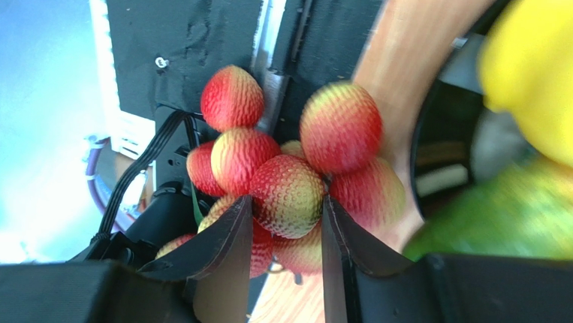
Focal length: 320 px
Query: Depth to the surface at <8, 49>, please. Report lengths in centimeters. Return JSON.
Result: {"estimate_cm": 24.3}
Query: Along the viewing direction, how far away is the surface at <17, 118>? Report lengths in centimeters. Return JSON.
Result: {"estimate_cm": 28.9}
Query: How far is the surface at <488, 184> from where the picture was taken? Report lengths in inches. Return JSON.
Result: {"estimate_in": 5.6}
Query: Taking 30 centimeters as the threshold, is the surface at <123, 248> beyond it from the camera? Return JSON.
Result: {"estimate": false}
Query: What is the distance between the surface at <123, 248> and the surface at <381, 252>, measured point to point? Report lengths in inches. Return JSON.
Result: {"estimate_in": 7.0}
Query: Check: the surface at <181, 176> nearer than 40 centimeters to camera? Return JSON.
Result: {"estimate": true}
